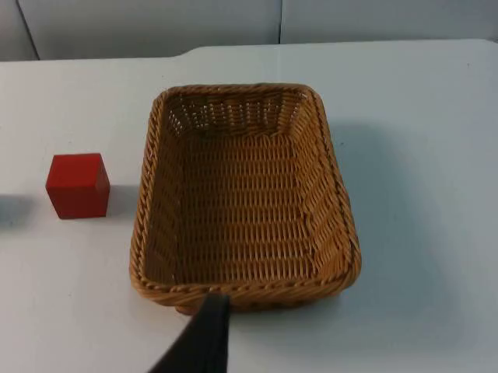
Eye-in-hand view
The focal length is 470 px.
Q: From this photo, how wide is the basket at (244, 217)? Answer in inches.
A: Just about 7.8 inches.
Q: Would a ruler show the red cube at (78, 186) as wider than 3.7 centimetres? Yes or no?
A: Yes.
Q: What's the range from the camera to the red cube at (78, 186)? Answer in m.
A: Somewhere near 0.487 metres.
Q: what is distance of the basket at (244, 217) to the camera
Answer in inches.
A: That's 20.3 inches.
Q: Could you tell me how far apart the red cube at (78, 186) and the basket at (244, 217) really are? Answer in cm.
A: It comes to 17.5 centimetres.
